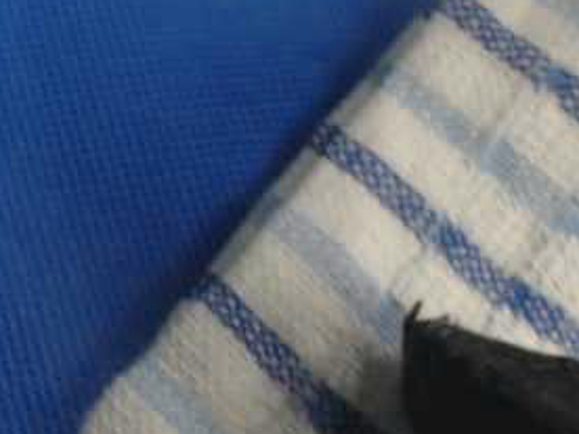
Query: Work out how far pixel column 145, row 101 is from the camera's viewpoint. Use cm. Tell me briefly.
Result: Looks like 17.4 cm.
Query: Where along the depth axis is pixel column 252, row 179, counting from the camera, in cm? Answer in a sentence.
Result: That's 17.3 cm.
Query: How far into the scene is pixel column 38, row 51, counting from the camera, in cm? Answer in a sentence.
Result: It's 17.4 cm away.
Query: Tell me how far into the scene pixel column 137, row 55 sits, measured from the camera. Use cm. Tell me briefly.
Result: 17.7 cm or so.
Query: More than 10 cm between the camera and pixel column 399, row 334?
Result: yes
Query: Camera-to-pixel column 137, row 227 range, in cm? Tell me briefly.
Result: Somewhere near 16.7 cm.
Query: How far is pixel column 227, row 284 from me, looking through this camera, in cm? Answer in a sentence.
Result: The depth is 16.1 cm.
